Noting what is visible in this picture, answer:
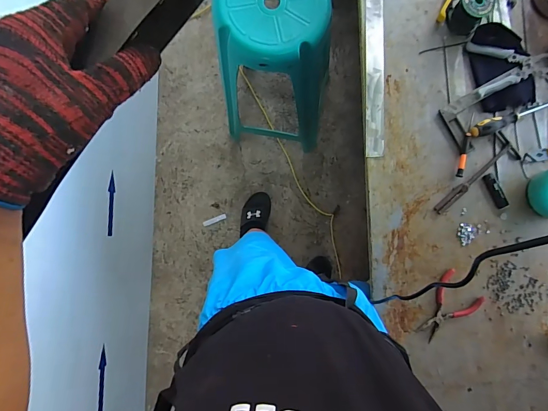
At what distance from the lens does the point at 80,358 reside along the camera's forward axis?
1095 mm

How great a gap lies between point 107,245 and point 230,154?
23.50 inches

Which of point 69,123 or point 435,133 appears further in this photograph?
point 435,133

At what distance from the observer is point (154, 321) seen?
1456mm

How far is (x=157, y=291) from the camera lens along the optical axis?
4.815 feet

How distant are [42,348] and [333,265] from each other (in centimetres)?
101.3

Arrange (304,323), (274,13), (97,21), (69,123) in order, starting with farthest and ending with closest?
(274,13)
(304,323)
(97,21)
(69,123)

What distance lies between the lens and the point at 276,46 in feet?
2.644

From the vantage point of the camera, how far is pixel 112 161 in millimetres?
1223

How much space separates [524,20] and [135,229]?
137.4cm

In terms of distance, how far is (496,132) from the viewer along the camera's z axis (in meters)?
0.699

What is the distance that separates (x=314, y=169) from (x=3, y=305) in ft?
4.205

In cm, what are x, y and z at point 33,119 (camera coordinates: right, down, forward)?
(-13.5, -4.9, 20.5)

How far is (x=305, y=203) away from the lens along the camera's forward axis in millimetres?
1469

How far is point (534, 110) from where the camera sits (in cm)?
69.9

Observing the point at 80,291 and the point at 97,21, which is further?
the point at 80,291

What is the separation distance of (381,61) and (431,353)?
0.628 meters

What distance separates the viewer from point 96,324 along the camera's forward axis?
1166 mm

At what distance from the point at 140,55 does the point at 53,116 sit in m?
0.070

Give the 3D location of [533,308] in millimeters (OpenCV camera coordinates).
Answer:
(562, 224, 686)

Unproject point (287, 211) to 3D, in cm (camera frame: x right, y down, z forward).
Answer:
(6.5, 2.5, 147.2)

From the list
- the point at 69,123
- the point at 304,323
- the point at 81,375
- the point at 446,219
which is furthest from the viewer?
the point at 81,375

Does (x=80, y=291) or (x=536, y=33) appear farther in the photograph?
(x=80, y=291)
